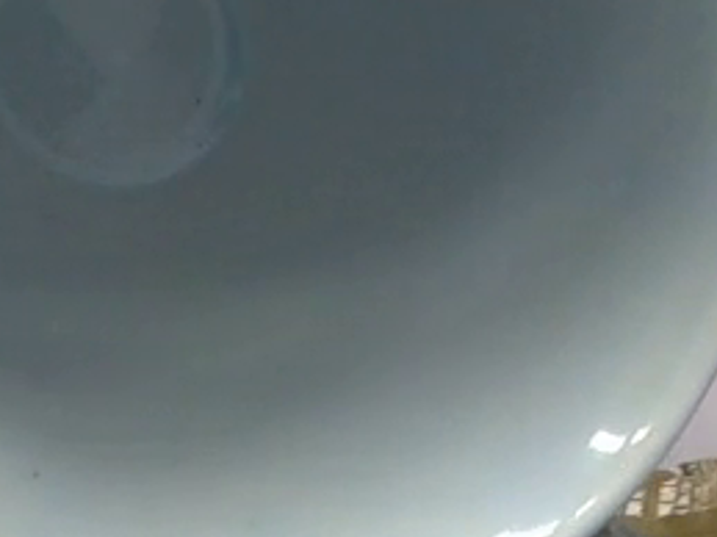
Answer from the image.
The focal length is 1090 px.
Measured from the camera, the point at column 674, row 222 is 10.7 centimetres away.
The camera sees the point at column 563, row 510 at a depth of 10.4 centimetres.
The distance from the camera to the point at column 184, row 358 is 11.4 centimetres.
